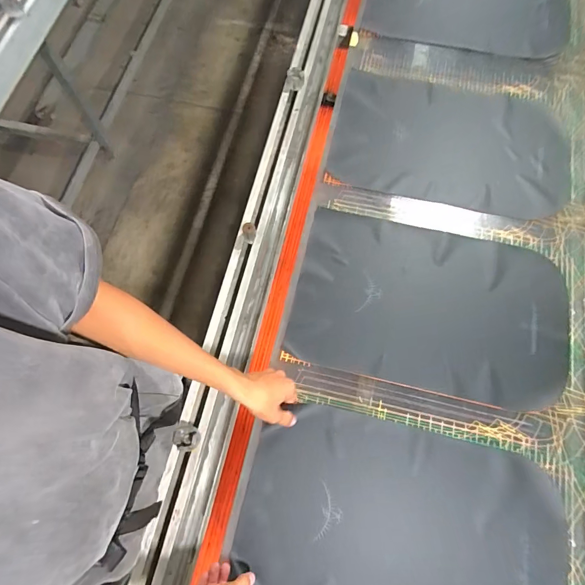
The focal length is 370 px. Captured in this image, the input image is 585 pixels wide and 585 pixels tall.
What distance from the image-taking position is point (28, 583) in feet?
0.83

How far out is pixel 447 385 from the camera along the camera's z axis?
0.65 meters

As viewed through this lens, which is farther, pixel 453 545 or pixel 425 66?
pixel 425 66

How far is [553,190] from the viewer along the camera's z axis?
0.84m

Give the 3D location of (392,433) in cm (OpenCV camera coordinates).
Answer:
(17.1, 24.3, 61.7)

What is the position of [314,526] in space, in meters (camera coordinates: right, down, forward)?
(0.035, 0.372, 0.561)

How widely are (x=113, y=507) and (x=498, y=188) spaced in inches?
35.23

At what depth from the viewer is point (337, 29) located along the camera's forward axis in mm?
1015

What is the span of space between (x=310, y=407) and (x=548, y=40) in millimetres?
1414

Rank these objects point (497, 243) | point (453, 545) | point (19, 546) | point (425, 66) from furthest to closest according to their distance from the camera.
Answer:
point (425, 66) > point (497, 243) > point (453, 545) > point (19, 546)

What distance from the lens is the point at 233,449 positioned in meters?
0.84

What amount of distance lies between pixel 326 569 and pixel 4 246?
60.0 cm

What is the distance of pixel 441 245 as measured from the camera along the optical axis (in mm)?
742

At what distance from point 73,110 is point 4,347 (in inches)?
61.77

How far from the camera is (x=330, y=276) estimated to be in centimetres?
71.3

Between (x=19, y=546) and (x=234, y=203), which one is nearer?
(x=19, y=546)

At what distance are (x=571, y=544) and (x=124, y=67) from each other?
212.3cm

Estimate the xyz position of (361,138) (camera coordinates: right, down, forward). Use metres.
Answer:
(0.151, -0.338, 0.829)

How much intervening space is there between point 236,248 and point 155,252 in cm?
89.9

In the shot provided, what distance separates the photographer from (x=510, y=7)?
1.16 metres

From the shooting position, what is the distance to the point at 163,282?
4.791 feet

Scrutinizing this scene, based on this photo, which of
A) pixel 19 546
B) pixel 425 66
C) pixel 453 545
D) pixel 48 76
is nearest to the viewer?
pixel 19 546
